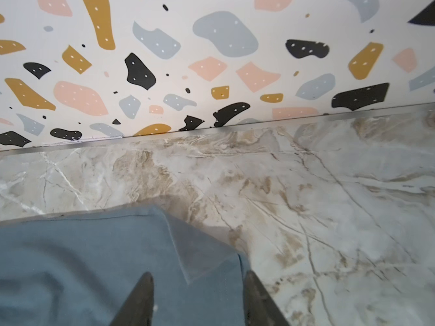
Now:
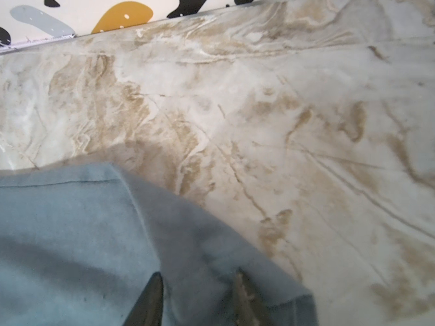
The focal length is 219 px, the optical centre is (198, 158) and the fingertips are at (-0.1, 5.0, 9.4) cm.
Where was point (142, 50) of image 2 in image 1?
[168, 149]
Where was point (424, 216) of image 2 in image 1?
[294, 223]
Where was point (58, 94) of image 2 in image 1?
[119, 171]
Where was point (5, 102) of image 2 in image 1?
[83, 175]
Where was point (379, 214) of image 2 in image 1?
[277, 223]
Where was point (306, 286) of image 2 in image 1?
[250, 258]
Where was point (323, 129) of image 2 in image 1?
[254, 188]
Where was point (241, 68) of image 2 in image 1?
[218, 161]
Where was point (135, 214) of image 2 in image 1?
[166, 231]
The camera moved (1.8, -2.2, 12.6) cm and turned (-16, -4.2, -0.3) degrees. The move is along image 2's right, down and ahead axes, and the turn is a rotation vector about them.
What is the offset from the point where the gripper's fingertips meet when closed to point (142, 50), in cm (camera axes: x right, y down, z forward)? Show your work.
In image 1: (168, 149)
Lens distortion: small
Corrected for the turn = (168, 149) rotated by (16, 4.2, 0.3) degrees = (183, 86)
Shift in x = 183 - 142 = 41 px
Pixels from centre = 183 - 198 = -15 px
Depth = (focal length * move right - pixels from centre * move ahead) / shift = (219 * 1.8 - (-15) * 12.6) / 41 = (394.2 - (-189)) / 41 = 583.2 / 41 = 14.2 cm
Right of the camera: about -3.7 cm
Down from the camera: about -6.6 cm
From the fingertips = (right, down, depth) - fingertips = (-3.7, -6.6, 14.2) - (-0.1, 5.0, 9.4) = (-3.6, -11.6, 4.8) cm
Between the fingers? no
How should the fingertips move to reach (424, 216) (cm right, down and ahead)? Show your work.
In image 1: (294, 223)
Lens distortion: small
Corrected for the turn = (294, 223) rotated by (16, 4.2, 0.3) degrees = (309, 162)
Shift in x = 309 - 424 = -115 px
Pixels from centre = 309 - 198 = 111 px
Depth = (focal length * move right - pixels from centre * move ahead) / shift = (219 * 1.8 - 111 * 12.6) / (-115) = (394.2 - 1398.6) / (-115) = -1004.4 / (-115) = 8.7 cm
Right of the camera = (x - centre x) * depth / focal length = (424 - 198) * 8.7 / 219 = 9.0 cm
Down from the camera = (y - centre y) * depth / focal length = (216 - 158) * 8.7 / 219 = 2.3 cm
From the fingertips = (right, down, depth) - fingertips = (9.0, 2.3, 8.7) - (-0.1, 5.0, 9.4) = (9.1, -2.7, -0.7) cm
Between the fingers? no
